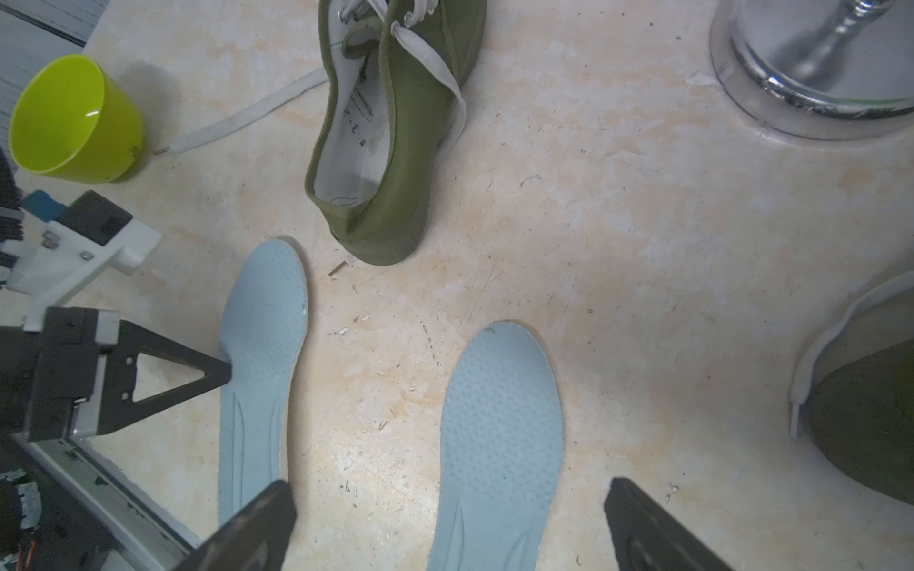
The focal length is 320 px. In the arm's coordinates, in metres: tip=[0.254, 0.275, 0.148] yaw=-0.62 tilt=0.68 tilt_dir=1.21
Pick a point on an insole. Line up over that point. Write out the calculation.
Insole: pixel (502, 411)
Where the gripper would land: (492, 415)
Gap right in the picture ≈ 0.008 m
Gap up in the picture ≈ 0.002 m
Picture right, in the arm's axes = (cos(yaw), sin(yaw)) = (cos(-0.62), sin(-0.62)) = (0.814, -0.581)
Picture up, in the arm's axes = (-sin(yaw), cos(yaw)) = (0.581, 0.814)
Move = gap right · picture right + gap up · picture up = 0.008 · (0.814, -0.581) + 0.002 · (0.581, 0.814) = (0.008, -0.003) m
New position = tip + move = (0.254, 0.275) + (0.008, -0.003) = (0.262, 0.272) m
Distance to move = √(0.008² + (-0.003)²) = 0.009 m
Already lined up (within 0.02 m)? 0.009 < 0.02, so yes
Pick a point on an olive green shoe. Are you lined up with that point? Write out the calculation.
Olive green shoe: pixel (398, 50)
Where the gripper would land: (492, 415)
Gap right in the picture ≈ -0.048 m
Gap up in the picture ≈ 0.212 m
Picture right, in the arm's axes = (cos(yaw), sin(yaw)) = (cos(-0.62), sin(-0.62)) = (0.814, -0.581)
Picture up, in the arm's axes = (-sin(yaw), cos(yaw)) = (0.581, 0.814)
Move = gap right · picture right + gap up · picture up = -0.048 · (0.814, -0.581) + 0.212 · (0.581, 0.814) = (0.084, 0.200) m
New position = tip + move = (0.254, 0.275) + (0.084, 0.200) = (0.338, 0.475) m
Distance to move = √(0.084² + 0.200²) = 0.217 m
Lined up (within 0.02 m)? 0.217 ≥ 0.02, so no
